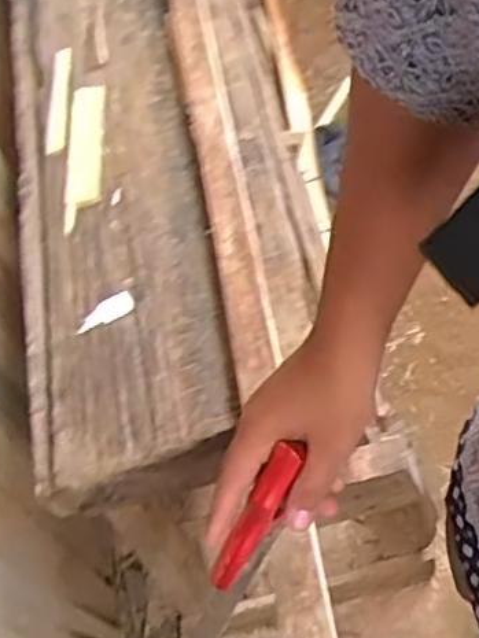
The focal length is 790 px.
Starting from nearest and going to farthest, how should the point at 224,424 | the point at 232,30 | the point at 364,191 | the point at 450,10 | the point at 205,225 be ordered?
the point at 450,10 → the point at 364,191 → the point at 224,424 → the point at 205,225 → the point at 232,30

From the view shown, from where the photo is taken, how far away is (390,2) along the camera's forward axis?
33.0 cm

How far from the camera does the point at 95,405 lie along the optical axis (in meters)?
0.790

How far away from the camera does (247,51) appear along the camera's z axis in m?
1.139

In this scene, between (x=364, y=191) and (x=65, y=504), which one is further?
(x=65, y=504)

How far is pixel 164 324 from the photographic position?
83.5 cm

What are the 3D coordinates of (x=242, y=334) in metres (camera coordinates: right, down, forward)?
(0.003, 0.015, 0.764)

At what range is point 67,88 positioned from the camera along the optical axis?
1122 mm

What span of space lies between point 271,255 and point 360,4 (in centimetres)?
50.2

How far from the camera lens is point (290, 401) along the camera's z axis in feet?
1.566

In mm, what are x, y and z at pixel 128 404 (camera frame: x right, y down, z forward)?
(-109, 85, 787)

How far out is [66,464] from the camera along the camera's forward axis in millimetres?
760

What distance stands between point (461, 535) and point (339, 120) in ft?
4.686

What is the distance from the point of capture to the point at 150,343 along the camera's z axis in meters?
0.827

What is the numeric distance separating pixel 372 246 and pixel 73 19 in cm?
96.2

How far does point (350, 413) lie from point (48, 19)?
3.252ft

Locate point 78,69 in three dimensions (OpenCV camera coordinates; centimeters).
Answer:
(-23.0, -35.9, 116.4)

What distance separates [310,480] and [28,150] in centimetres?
73.2

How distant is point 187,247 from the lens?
0.899 metres

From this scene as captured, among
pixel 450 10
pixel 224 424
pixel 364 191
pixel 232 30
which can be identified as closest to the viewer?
pixel 450 10

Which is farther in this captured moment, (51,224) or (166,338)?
(51,224)

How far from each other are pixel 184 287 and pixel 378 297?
16.71 inches

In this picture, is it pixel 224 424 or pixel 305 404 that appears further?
pixel 224 424
